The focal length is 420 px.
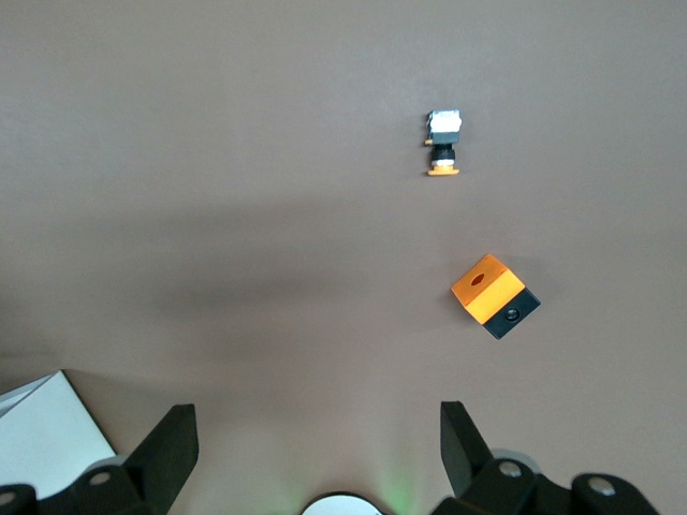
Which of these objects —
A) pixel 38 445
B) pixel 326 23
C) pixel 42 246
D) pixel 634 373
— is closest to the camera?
pixel 326 23

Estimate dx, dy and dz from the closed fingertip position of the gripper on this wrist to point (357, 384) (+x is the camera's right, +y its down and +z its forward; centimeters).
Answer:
(2.9, 13.0, 46.3)

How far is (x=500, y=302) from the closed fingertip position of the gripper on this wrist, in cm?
40.0

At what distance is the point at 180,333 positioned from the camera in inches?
23.78

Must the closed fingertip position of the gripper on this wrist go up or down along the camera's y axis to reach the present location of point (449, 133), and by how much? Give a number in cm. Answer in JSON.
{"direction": "up", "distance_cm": 21.1}

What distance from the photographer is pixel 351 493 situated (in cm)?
68.4

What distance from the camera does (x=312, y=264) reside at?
575 millimetres

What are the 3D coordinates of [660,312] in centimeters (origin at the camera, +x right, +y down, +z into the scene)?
(45.5, 7.7, 59.4)

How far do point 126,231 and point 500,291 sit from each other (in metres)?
0.498

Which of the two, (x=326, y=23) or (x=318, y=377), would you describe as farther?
(x=318, y=377)

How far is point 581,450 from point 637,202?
1.308 feet

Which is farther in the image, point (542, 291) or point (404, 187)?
point (542, 291)

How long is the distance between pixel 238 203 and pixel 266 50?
19.1 cm

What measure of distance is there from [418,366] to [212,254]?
339 millimetres

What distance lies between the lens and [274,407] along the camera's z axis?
639 millimetres

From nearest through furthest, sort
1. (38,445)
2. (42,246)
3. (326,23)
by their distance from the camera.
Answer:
(326,23) → (38,445) → (42,246)

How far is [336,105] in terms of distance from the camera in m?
0.518

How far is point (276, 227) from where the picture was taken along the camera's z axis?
0.561 meters

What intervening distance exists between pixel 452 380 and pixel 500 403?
88mm

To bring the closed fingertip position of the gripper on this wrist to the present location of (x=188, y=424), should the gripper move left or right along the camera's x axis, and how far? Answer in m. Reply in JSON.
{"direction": "left", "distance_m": 0.044}

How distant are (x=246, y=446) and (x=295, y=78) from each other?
55.1 centimetres

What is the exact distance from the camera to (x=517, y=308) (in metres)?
0.512

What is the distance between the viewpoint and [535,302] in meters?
0.510

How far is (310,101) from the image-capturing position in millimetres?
517

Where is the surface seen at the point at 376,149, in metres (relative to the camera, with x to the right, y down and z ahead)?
(0.039, -0.140, 0.532)

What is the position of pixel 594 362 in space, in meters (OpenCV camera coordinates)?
(0.372, 0.154, 0.617)
